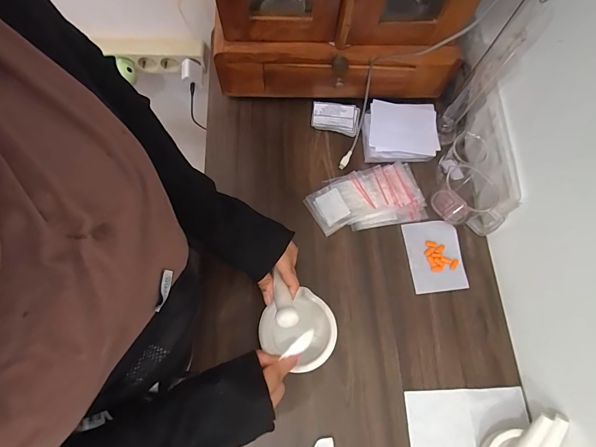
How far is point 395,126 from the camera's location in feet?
1.928

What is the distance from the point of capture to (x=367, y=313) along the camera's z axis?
1.694 feet

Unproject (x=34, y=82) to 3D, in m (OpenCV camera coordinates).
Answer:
(-0.139, -0.075, 0.186)

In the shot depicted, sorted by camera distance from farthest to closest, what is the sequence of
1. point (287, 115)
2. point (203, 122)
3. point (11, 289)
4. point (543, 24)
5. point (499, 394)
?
point (203, 122) > point (287, 115) > point (499, 394) > point (543, 24) > point (11, 289)

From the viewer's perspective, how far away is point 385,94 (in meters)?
0.605

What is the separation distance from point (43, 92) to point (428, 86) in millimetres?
567

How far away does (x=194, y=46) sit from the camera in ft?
2.365

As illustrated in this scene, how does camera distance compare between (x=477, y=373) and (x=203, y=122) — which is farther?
(x=203, y=122)

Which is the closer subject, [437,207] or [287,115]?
[437,207]

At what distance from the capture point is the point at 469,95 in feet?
1.801

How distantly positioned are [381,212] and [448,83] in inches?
9.72

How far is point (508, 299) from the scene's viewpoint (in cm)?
54.5

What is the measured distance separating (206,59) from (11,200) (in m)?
0.660

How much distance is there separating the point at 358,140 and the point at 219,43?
267 mm

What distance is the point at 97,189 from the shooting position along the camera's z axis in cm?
21.6

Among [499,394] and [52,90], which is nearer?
[52,90]

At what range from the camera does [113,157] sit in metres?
0.225

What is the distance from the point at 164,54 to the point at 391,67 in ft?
1.521

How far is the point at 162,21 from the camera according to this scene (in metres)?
0.685

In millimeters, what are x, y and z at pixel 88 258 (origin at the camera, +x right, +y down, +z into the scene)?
(-126, 21, 210)

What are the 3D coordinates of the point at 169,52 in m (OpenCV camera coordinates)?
(-0.262, -0.349, 0.714)

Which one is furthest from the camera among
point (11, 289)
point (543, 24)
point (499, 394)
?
point (499, 394)
